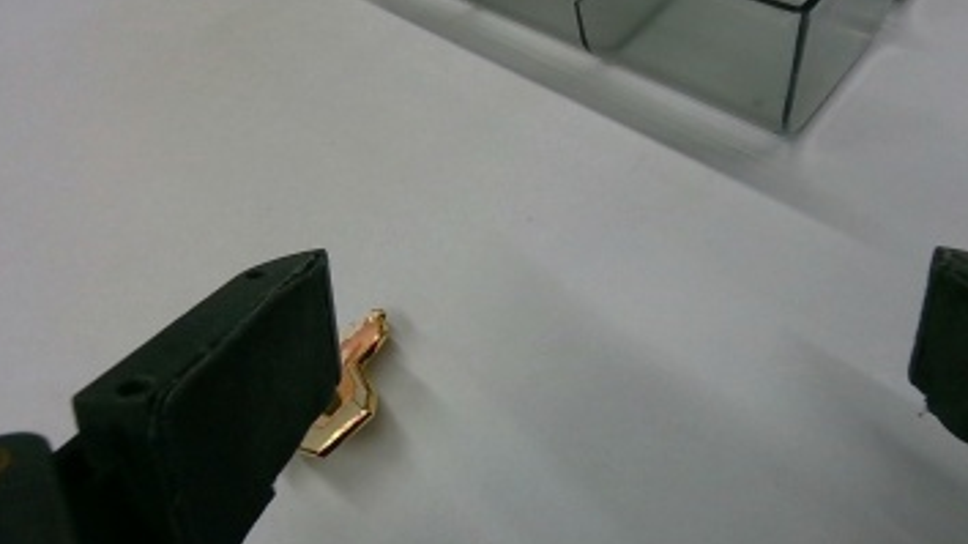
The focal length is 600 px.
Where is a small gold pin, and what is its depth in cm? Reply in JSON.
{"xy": [348, 411], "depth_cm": 11.8}
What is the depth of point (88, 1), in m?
0.266
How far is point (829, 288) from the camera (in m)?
0.127
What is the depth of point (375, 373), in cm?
13.5
